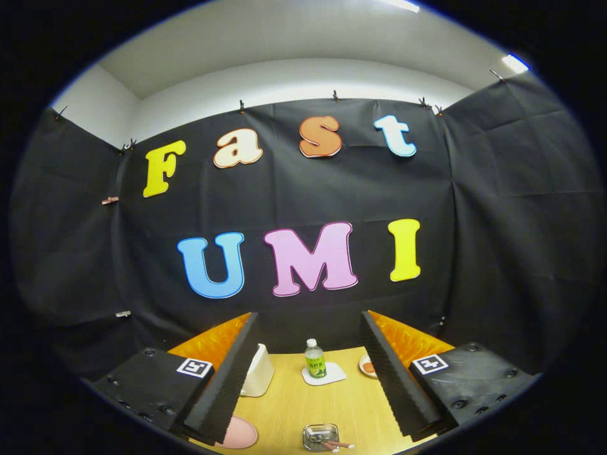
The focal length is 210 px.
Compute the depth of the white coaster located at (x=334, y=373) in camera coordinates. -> Around 55.0 cm.
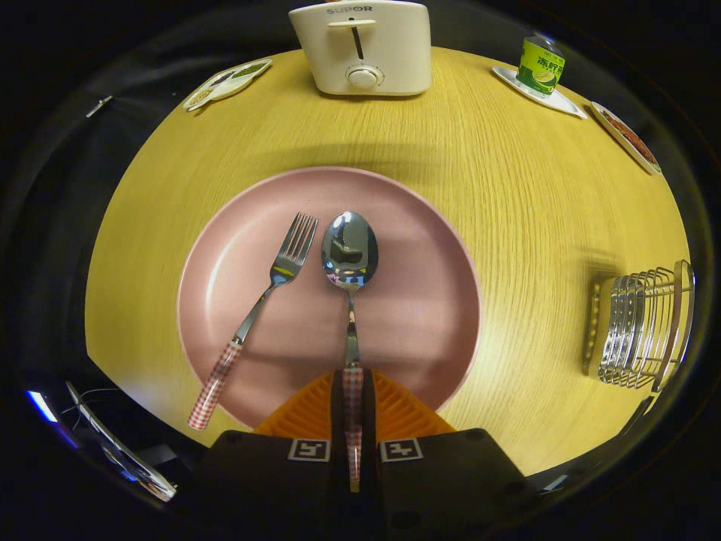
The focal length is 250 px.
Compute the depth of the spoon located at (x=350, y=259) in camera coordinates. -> Around 15.6 cm.
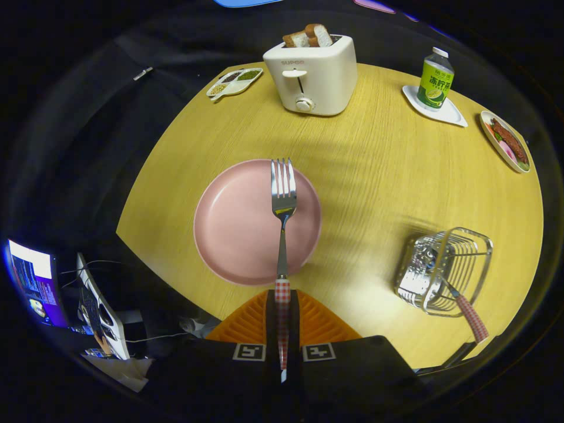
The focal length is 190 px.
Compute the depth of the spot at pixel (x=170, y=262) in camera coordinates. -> Around 31.5 cm.
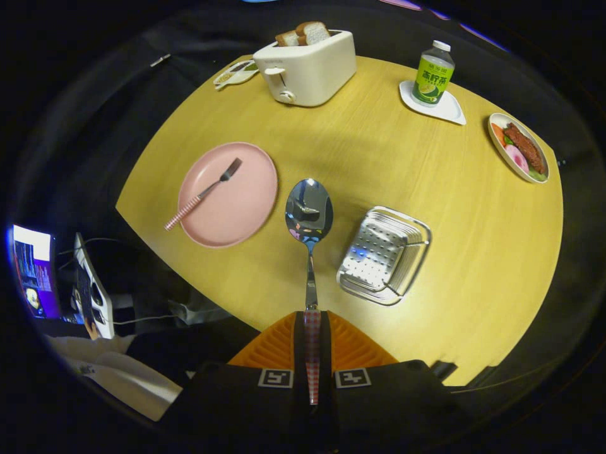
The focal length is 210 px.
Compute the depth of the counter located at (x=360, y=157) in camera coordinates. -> Around 31.0 cm.
